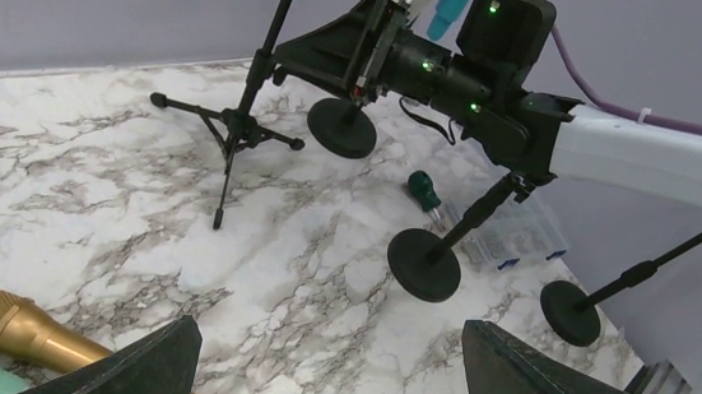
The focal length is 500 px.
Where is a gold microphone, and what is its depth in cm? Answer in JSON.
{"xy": [4, 321], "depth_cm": 37.5}
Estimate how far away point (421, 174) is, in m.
0.732
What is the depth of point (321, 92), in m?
0.775
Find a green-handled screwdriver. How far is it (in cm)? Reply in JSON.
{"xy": [421, 185], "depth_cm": 72.8}
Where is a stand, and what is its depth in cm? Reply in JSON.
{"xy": [571, 313], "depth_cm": 75.7}
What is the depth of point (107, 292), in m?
0.468
